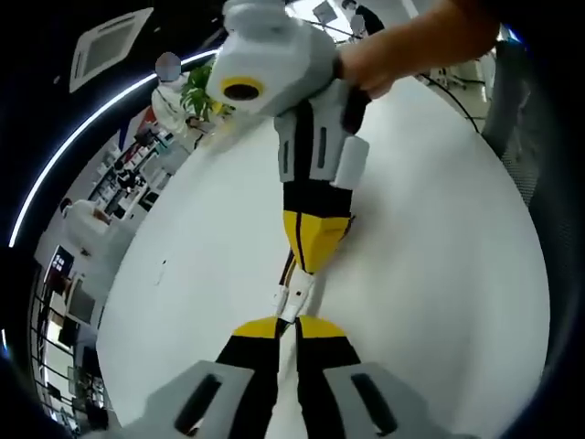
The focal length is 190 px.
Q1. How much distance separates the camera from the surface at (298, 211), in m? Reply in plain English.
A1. From the viewpoint of this photo, the surface at (298, 211) is 0.14 metres away.

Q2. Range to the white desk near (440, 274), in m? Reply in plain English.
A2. In camera coordinates, the white desk near (440, 274) has a depth of 0.11 metres.

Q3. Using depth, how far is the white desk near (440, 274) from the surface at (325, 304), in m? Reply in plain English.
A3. The distance of the white desk near (440, 274) from the surface at (325, 304) is about 0.10 metres.

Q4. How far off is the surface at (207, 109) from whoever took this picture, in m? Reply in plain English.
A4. Judging by eye, the surface at (207, 109) is 0.58 metres from the camera.

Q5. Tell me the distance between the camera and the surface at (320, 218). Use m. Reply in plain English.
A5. From where the picture was taken, the surface at (320, 218) is about 0.11 metres away.

